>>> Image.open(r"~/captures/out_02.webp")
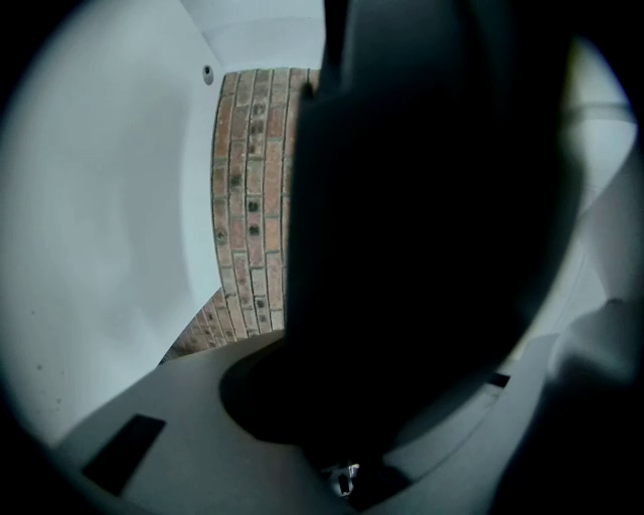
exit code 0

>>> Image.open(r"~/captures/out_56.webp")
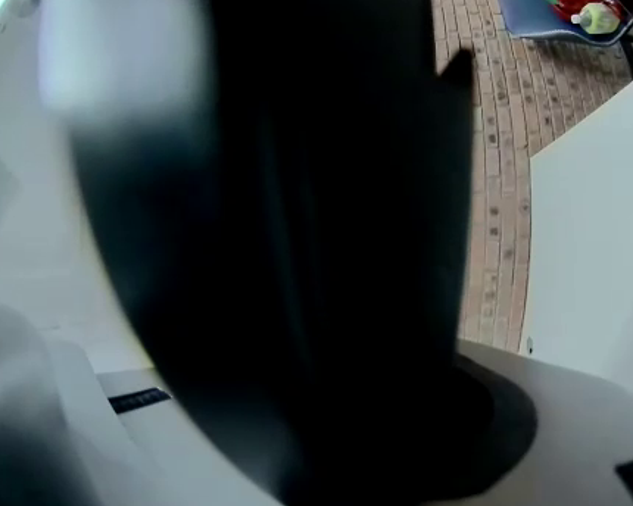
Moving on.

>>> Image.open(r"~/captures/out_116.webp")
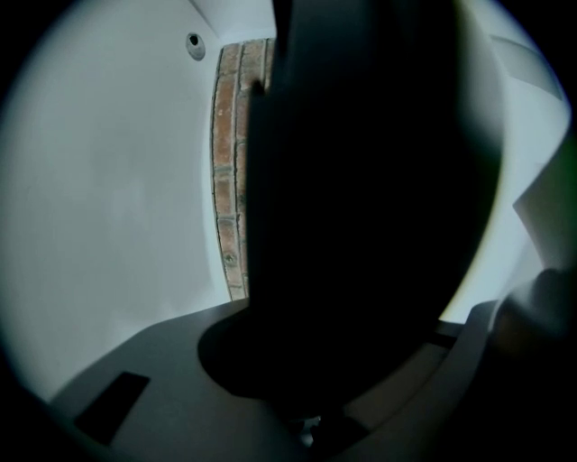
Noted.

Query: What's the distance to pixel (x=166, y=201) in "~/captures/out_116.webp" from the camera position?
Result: It's 21.0 centimetres away.
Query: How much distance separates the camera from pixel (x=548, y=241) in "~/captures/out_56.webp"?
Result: Estimated at 57.3 centimetres.
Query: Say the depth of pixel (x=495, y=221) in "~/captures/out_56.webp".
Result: Roughly 78.2 centimetres.
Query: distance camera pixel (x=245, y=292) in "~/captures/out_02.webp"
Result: It's roughly 65.2 centimetres from the lens.
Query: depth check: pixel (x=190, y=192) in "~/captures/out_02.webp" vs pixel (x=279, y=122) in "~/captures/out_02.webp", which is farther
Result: Pixel (x=279, y=122) in "~/captures/out_02.webp", I'd say.
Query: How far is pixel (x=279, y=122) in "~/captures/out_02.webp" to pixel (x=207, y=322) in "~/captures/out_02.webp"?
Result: It comes to 100.1 centimetres.
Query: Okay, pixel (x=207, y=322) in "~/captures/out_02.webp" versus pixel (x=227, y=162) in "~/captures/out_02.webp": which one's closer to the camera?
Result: That's pixel (x=227, y=162) in "~/captures/out_02.webp".
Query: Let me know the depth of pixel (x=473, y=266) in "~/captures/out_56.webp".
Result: Estimated at 85.7 centimetres.
